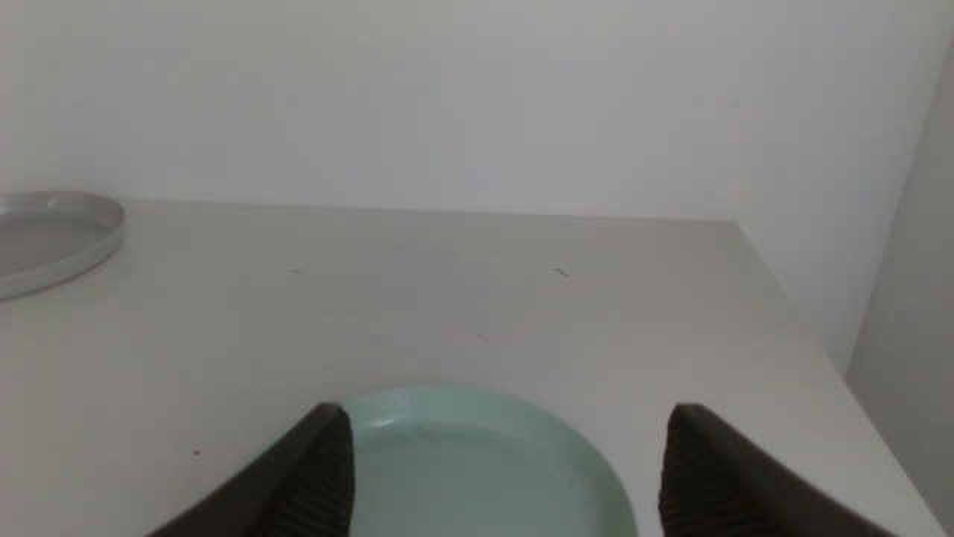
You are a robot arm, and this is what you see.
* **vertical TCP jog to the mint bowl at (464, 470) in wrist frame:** 5 inches down.
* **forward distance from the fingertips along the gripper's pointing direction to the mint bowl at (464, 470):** 7 inches.
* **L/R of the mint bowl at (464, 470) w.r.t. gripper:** Left.
